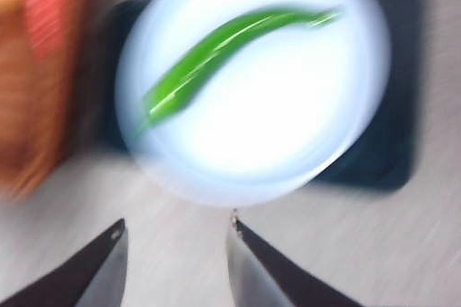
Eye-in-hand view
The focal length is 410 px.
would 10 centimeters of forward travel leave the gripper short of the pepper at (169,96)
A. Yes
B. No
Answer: A. Yes
